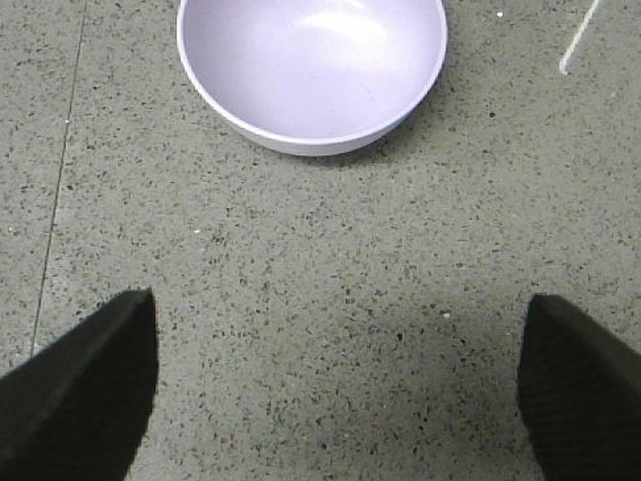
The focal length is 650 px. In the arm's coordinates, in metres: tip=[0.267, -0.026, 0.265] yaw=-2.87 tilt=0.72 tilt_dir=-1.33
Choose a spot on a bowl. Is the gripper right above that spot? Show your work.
Bowl: at (313, 27)
Going straight down, the gripper lands at: (320, 386)
Offset right in the image ≈ -0.010 m
Offset up in the image ≈ 0.197 m
Image right, in the arm's axes = (cos(yaw), sin(yaw)) = (cos(-2.87), sin(-2.87)) = (-0.963, -0.268)
Image up, in the arm's axes = (-sin(yaw), cos(yaw)) = (0.268, -0.963)
Move = offset right × image right + offset up × image up = -0.010 × (-0.963, -0.268) + 0.197 × (0.268, -0.963) = (0.062, -0.187) m
New position = tip + move = (0.267, -0.026) + (0.062, -0.187) = (0.329, -0.213) m
Length of the move = √(0.062² + (-0.187)²) = 0.197 m
Lined up (within 0.02 m)? 0.197 ≥ 0.02, so no
